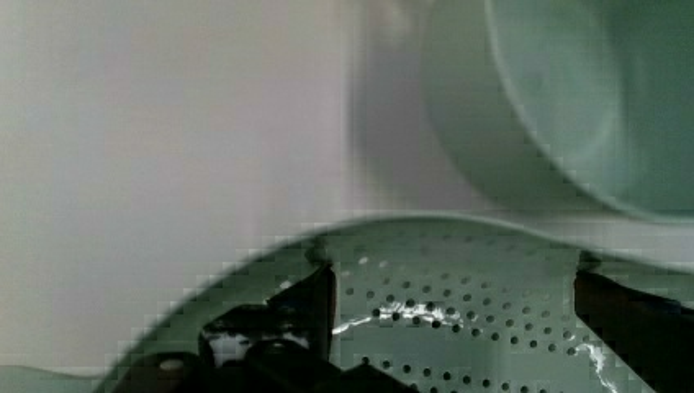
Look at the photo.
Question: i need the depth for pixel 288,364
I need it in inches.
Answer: 3.8 inches

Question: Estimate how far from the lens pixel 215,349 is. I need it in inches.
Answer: 4.1 inches

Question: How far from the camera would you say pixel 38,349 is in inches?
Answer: 8.6 inches

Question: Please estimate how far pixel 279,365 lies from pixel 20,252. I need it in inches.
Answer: 6.9 inches

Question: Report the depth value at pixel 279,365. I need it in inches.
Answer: 3.8 inches

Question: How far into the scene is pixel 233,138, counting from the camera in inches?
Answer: 8.1 inches

